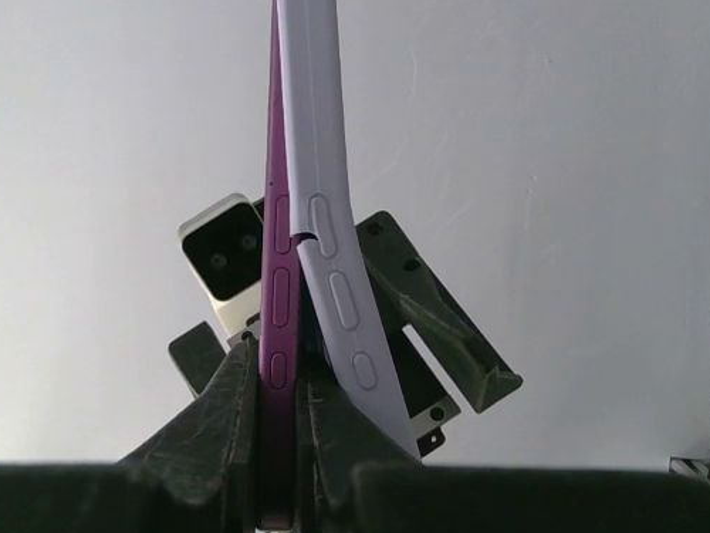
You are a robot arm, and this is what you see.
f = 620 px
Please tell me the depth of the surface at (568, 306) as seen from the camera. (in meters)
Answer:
approx. 0.693 m
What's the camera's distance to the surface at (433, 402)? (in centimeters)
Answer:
approx. 27.6 cm
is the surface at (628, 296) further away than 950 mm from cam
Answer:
no
